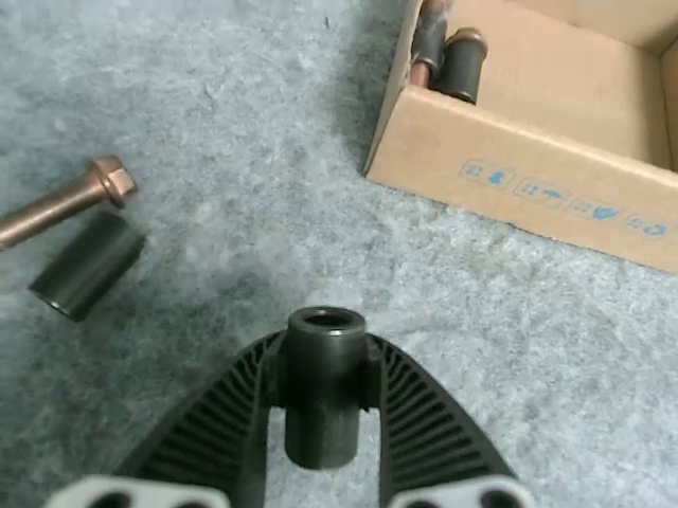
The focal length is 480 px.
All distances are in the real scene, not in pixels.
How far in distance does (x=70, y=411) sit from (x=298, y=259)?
0.286 ft

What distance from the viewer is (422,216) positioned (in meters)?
0.203

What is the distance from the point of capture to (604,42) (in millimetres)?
281

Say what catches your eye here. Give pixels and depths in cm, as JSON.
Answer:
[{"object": "black sleeve", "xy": [321, 385], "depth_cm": 11.2}, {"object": "loose sleeve", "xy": [87, 262], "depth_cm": 15.3}]

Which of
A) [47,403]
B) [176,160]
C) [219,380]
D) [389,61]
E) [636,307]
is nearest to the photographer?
[219,380]

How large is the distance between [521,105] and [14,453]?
251 mm

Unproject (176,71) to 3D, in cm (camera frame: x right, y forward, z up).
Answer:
(-7.5, 20.6, 7.9)

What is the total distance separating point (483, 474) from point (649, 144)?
0.781 ft

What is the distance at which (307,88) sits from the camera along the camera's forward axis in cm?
21.8

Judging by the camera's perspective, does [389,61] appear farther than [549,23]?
No

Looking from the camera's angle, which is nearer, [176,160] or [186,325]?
[186,325]

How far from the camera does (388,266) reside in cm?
18.9

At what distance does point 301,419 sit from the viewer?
11.5 cm

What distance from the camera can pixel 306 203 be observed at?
0.632ft

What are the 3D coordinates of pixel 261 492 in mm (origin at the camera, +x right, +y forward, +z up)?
(-18, 93, -46)

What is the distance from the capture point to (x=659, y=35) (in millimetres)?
275

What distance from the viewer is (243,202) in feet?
0.612

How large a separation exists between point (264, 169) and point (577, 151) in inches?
4.61
